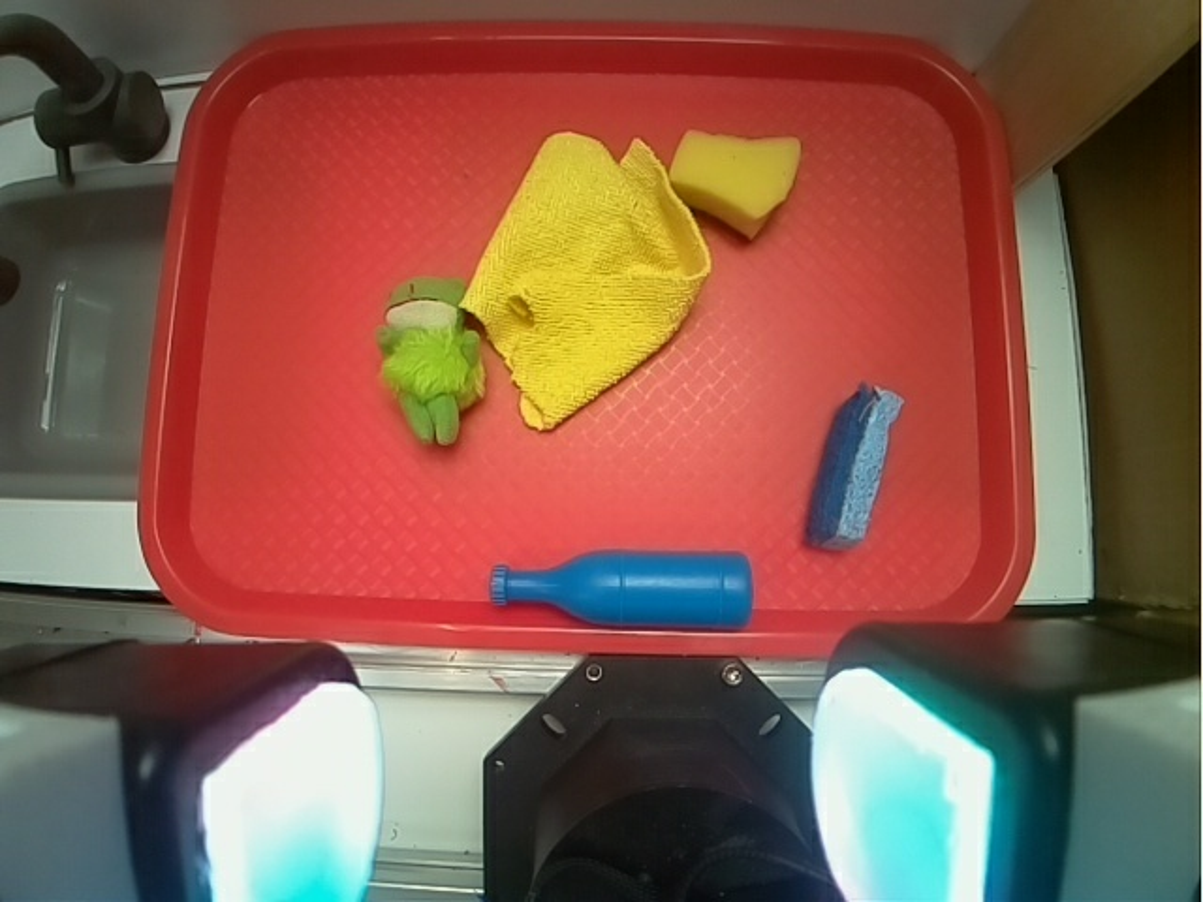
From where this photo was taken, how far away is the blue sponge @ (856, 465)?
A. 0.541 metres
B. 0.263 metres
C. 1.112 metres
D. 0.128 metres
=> B. 0.263 metres
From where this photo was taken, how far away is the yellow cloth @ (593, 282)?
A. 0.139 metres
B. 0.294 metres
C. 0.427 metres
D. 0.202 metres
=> B. 0.294 metres
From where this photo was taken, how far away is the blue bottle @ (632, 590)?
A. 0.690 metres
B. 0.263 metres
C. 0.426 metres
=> B. 0.263 metres
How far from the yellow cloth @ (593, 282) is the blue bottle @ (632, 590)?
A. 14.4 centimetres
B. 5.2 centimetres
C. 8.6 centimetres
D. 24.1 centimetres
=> A. 14.4 centimetres
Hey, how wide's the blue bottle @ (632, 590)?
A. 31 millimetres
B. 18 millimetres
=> A. 31 millimetres
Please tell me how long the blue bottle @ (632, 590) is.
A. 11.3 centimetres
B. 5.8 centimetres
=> A. 11.3 centimetres
